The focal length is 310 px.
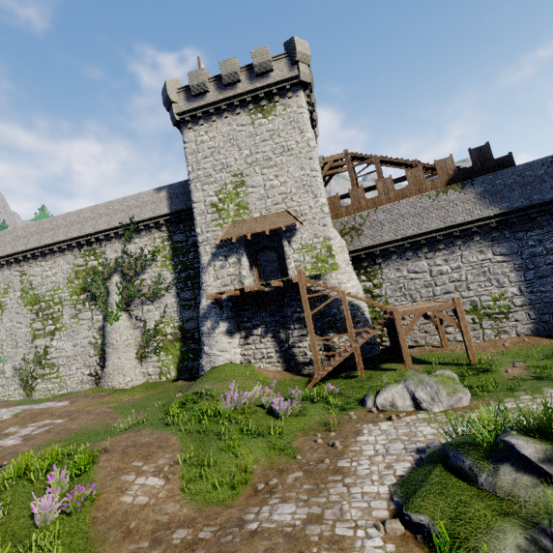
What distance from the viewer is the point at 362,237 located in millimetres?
22305

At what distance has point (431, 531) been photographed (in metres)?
5.47

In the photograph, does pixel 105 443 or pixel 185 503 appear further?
pixel 105 443

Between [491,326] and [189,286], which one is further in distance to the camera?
[189,286]

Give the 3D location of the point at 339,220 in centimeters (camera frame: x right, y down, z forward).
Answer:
(473, -422, 2305)

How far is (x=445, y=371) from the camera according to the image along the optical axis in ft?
40.1

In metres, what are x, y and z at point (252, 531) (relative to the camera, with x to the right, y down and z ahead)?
(-0.47, 4.99, 6.24)

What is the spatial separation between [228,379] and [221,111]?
19.4 meters

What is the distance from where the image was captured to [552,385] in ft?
36.6

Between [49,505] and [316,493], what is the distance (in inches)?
242

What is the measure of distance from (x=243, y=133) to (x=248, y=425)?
779 inches

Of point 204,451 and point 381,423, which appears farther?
point 381,423

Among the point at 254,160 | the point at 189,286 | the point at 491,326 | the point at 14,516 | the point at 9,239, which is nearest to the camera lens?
the point at 14,516

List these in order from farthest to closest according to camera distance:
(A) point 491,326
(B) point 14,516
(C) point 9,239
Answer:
(C) point 9,239 > (A) point 491,326 > (B) point 14,516

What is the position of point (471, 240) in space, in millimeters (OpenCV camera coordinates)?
(12443, -2373, 19781)

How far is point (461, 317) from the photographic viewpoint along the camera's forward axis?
15.3 m

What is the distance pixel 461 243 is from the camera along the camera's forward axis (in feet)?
65.1

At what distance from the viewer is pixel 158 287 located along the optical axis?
2599 cm

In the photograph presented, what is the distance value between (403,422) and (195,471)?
6.80 metres

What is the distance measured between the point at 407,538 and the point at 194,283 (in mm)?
22508

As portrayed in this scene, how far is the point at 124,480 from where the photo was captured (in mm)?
8412

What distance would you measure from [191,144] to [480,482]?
81.7ft

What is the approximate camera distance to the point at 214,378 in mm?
17900
